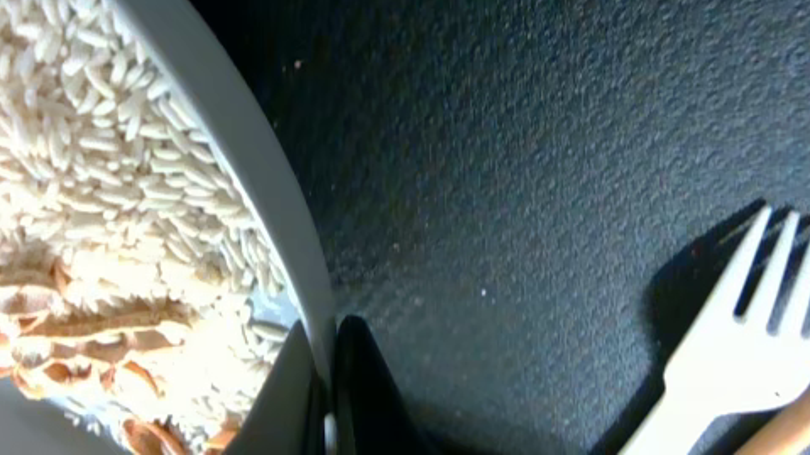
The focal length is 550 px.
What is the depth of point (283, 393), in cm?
6.7
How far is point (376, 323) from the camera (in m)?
0.158
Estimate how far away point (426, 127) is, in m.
0.122
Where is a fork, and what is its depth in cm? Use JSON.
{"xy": [743, 367], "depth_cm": 12.6}
